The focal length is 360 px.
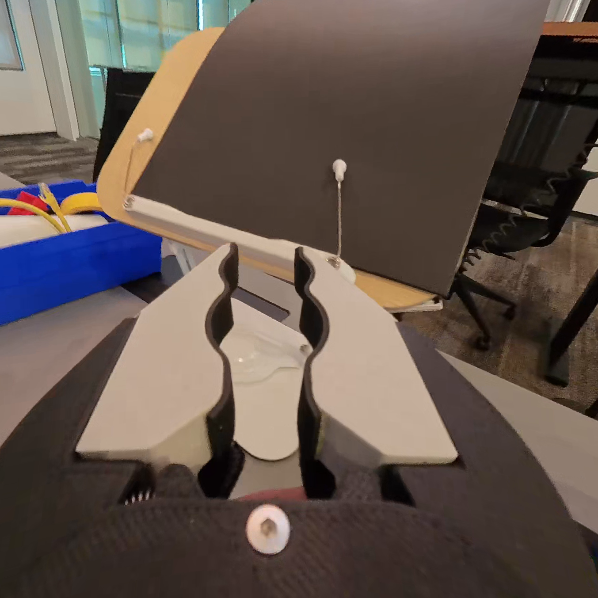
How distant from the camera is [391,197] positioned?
10.58 inches

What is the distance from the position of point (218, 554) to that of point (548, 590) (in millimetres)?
44

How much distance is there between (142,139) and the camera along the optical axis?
12.81 inches

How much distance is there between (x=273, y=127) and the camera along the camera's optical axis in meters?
0.309

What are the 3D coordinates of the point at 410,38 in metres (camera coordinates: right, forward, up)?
(0.097, 0.317, 0.233)

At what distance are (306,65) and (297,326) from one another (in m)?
0.296

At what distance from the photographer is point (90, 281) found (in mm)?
460

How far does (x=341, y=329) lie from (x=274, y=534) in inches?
1.97

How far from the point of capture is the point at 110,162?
1.125 ft

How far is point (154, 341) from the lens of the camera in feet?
0.276

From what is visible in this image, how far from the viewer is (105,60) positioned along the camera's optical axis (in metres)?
4.345

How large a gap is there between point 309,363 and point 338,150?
0.818 feet

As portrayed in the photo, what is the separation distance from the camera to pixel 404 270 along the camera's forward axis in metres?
0.251

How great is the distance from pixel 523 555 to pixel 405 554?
0.061 feet

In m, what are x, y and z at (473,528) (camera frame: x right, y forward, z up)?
(0.026, 0.058, -0.034)

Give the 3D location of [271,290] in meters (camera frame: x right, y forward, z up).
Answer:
(-0.047, 0.544, 0.016)

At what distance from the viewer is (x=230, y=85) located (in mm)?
334
